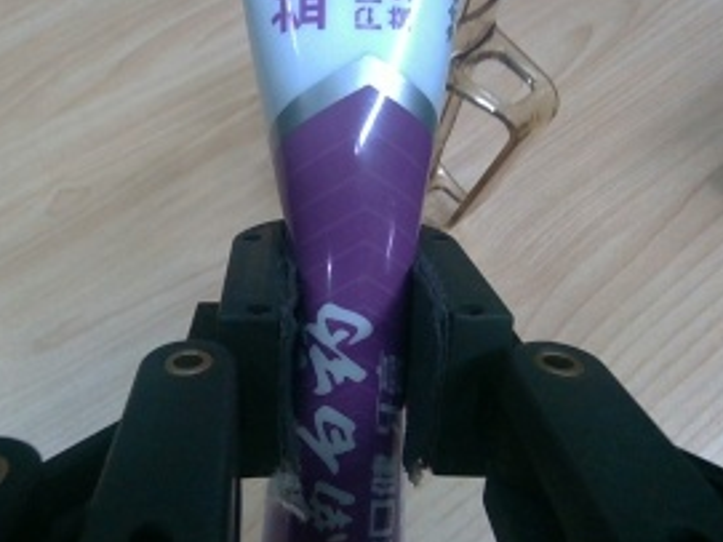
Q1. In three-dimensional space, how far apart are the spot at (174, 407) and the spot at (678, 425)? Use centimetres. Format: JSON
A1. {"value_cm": 21.4}

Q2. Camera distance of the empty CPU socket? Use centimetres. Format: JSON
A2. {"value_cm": null}

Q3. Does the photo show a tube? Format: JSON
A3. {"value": true}

